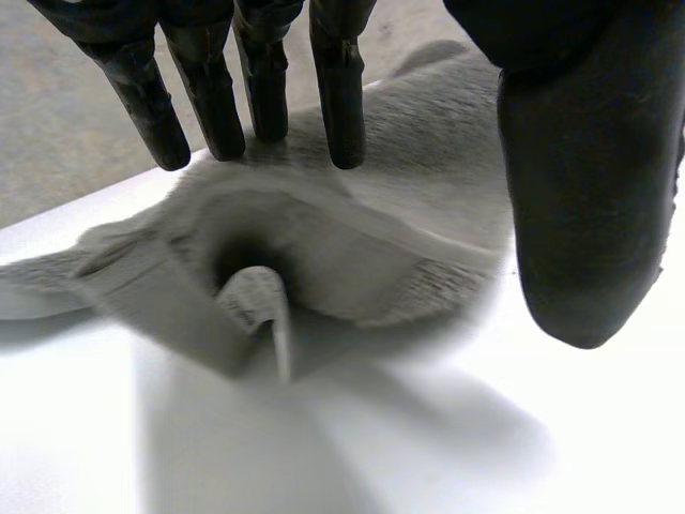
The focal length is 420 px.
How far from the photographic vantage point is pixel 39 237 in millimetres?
488

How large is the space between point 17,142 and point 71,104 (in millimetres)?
80

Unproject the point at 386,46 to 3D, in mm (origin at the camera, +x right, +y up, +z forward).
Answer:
(76, 375, 732)

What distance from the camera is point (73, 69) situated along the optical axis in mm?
523

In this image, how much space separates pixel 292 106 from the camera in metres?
0.684

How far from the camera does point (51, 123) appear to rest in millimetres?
530

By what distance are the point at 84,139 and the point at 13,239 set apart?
6.07 inches

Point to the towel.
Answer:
(354, 245)

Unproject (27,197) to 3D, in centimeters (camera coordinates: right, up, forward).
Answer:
(-41.2, 8.2, 54.2)

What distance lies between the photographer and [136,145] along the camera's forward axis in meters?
0.585

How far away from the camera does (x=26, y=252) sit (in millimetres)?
458

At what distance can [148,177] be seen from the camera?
22.66 inches

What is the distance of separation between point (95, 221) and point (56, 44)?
22.5 centimetres

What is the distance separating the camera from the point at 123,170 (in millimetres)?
587
